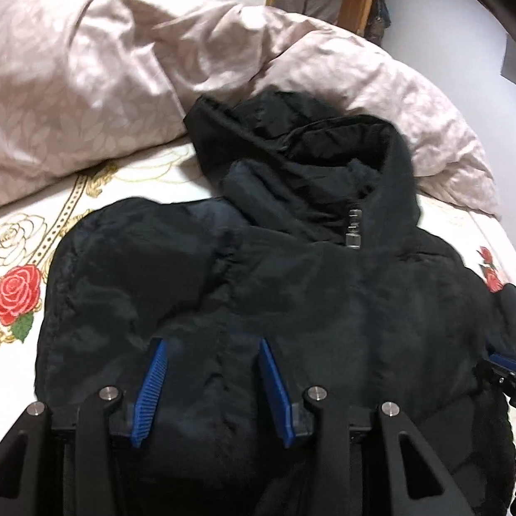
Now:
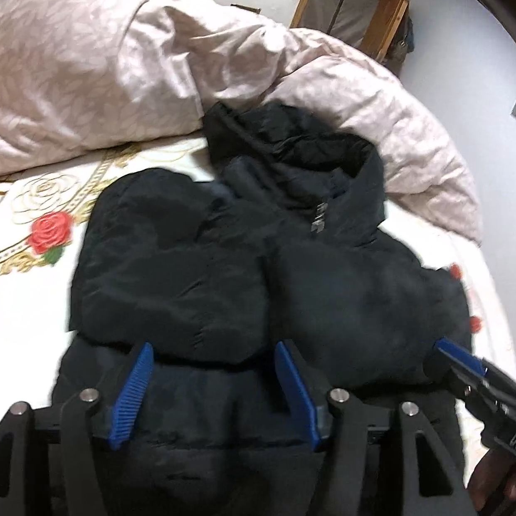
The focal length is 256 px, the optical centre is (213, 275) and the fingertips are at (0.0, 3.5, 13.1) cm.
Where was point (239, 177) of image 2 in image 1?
[244, 190]
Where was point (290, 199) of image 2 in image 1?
[314, 210]
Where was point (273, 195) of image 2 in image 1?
[291, 207]
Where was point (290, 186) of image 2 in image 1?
[310, 192]
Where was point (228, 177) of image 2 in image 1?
[229, 191]
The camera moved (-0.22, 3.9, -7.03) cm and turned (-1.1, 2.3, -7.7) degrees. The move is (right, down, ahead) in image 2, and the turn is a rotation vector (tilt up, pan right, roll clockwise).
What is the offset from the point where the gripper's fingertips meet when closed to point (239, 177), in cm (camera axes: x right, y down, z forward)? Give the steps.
Match in image 1: (244, 190)
Lens distortion: too large to triangulate
Estimated depth ≈ 28.8 cm
Right of the camera ≈ 3.1 cm
Down from the camera ≈ -11.7 cm
Offset = (right, down, depth) - fingertips = (3.1, -11.7, 28.8) - (0.0, 3.5, 13.1) = (3.1, -15.2, 15.7) cm
Between the fingers? no
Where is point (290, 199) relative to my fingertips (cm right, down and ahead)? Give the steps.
Match in image 1: (314, 210)
Lens distortion: too large to triangulate
Estimated depth ≈ 28.9 cm
Right of the camera ≈ 9.2 cm
Down from the camera ≈ -9.2 cm
Offset = (right, down, depth) - fingertips = (9.2, -9.2, 28.9) - (0.0, 3.5, 13.1) = (9.2, -12.7, 15.8) cm
Between the fingers? no
